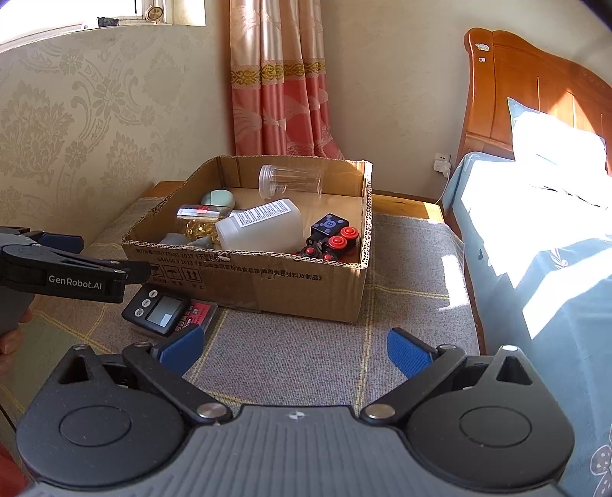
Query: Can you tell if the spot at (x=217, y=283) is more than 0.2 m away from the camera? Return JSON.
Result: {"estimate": true}
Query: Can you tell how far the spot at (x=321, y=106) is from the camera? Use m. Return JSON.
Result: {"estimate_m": 1.103}
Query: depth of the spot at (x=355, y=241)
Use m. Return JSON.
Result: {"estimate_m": 0.311}
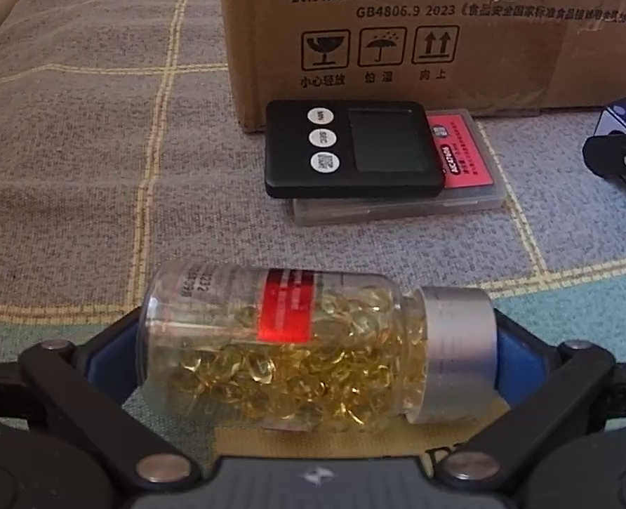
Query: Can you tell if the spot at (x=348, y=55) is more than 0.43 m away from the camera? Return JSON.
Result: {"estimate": false}
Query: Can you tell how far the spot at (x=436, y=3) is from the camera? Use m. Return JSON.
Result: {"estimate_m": 0.192}
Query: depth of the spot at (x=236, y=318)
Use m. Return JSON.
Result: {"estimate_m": 0.125}
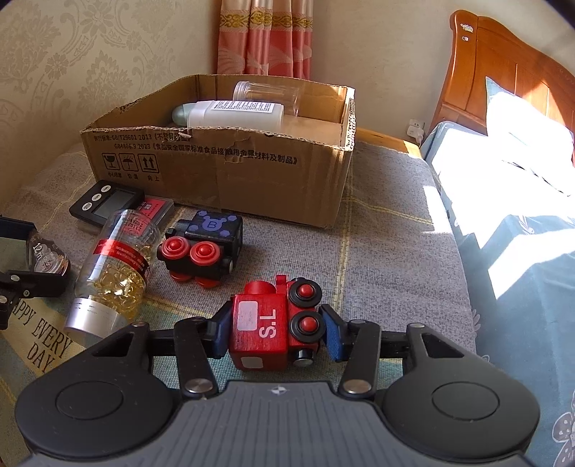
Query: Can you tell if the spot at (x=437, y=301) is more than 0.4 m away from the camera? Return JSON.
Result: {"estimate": false}
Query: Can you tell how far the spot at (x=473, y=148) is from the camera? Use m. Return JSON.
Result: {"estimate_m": 0.754}
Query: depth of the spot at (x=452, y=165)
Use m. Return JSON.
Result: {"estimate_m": 0.829}
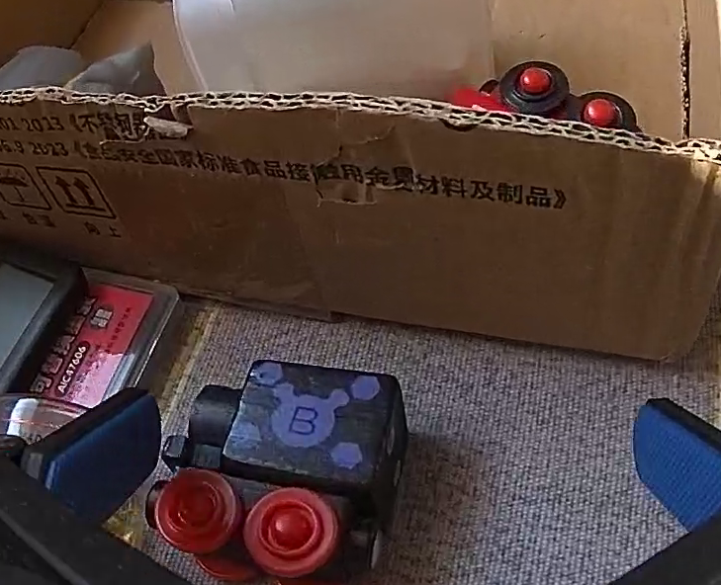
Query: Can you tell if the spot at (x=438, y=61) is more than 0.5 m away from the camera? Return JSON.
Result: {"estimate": false}
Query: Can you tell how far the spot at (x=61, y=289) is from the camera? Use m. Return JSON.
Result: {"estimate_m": 0.207}
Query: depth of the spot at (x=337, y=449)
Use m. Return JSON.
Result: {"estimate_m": 0.157}
